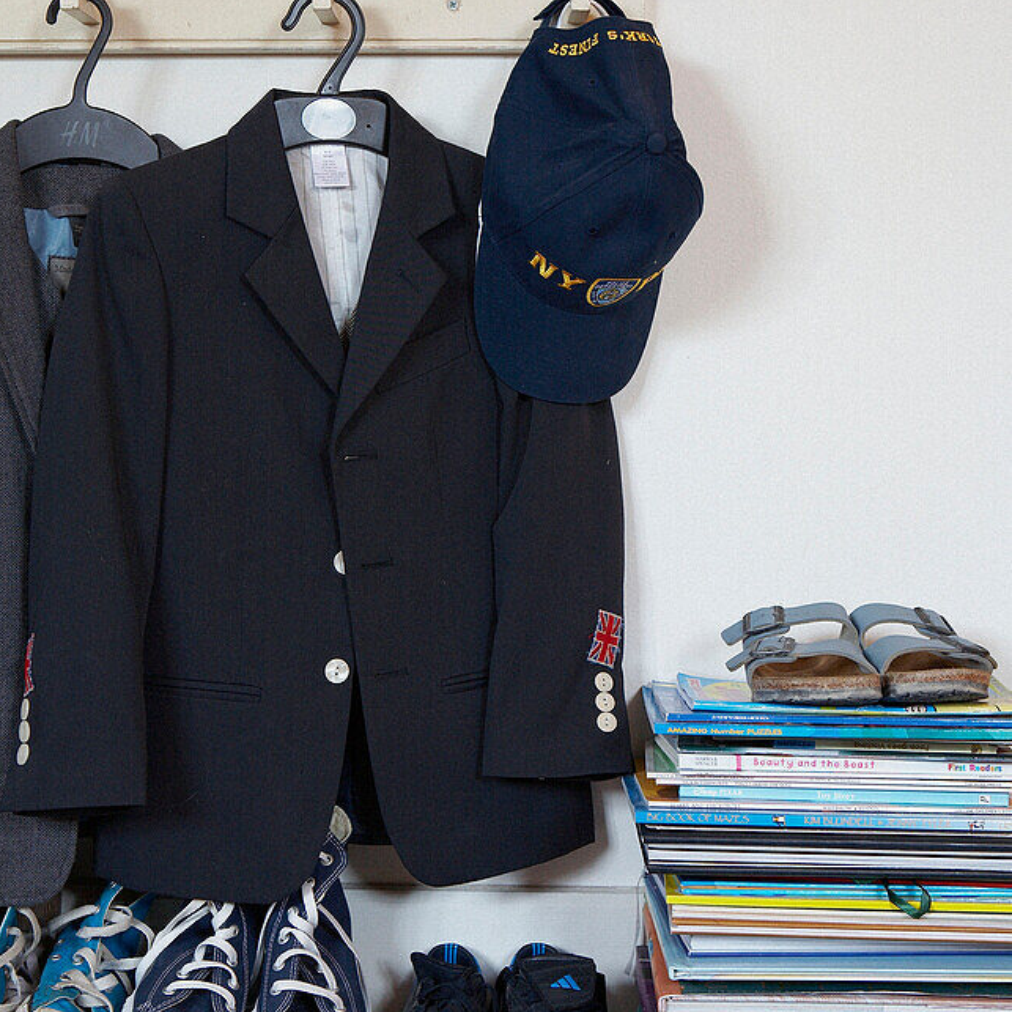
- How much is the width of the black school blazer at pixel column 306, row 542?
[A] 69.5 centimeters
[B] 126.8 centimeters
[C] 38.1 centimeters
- C
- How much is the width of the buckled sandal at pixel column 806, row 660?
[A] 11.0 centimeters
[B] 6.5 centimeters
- B
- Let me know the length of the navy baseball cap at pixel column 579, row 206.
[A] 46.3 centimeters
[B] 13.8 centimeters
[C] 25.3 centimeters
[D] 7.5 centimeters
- C
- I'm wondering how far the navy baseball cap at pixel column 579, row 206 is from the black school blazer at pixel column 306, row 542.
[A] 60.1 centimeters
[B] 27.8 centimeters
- B
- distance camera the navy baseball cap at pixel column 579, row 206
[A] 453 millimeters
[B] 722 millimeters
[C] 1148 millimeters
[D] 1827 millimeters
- C
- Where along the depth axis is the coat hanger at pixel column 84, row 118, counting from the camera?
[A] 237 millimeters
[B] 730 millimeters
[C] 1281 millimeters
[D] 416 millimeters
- C
